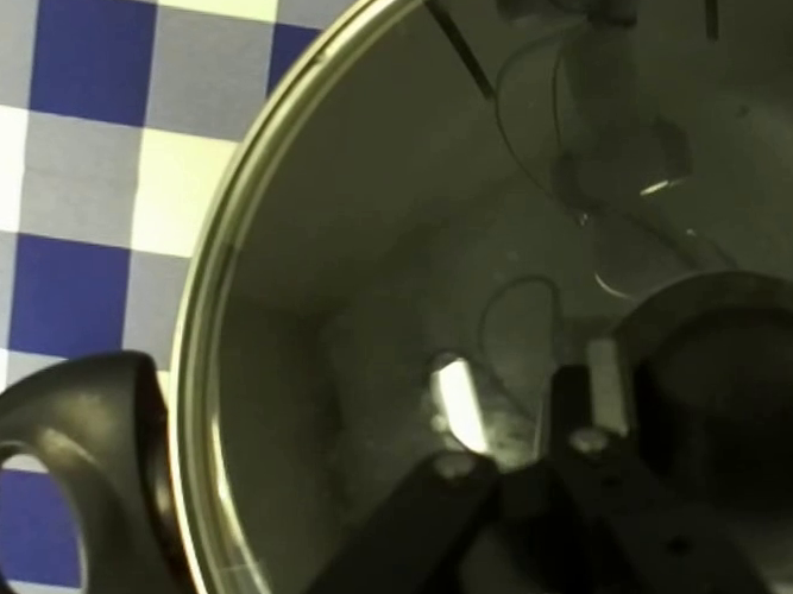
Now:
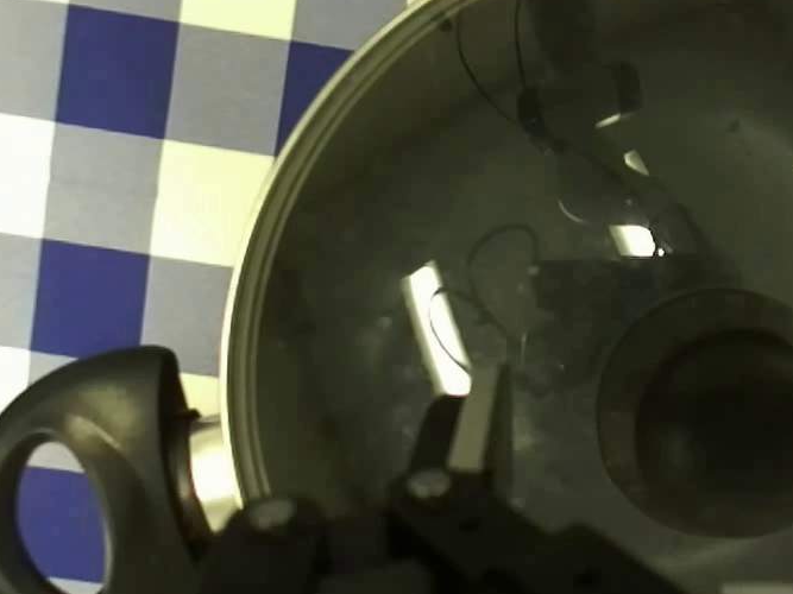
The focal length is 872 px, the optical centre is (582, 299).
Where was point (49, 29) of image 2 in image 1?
[20, 11]
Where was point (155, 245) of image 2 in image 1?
[136, 238]
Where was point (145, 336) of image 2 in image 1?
[127, 335]
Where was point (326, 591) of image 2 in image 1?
on the gripper
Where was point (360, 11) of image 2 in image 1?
out of view
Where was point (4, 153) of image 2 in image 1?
out of view
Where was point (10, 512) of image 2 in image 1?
out of view
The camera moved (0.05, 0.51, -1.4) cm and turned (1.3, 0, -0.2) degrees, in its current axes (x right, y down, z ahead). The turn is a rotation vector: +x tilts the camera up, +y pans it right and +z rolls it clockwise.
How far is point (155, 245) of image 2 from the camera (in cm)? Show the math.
In image 1: (136, 238)
Lens distortion: small
With the camera's turn undone = (136, 238) rotated by (-1.3, 0, 0.2) degrees = (137, 256)
Shift in x = 137 - 155 = -18 px
Pixels from centre = 137 - 582 = -445 px
Depth = (focal length · move right - pixels from centre · move ahead) / shift = (872 · 0.05 - (-445) · (-1.4)) / (-18) = (43.6 - 623) / (-18) = -579.4 / (-18) = 32.2 cm
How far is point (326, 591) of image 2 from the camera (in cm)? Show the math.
In image 1: it moves with the camera, so can't triangulate
Estimated depth ≈ 10.1 cm
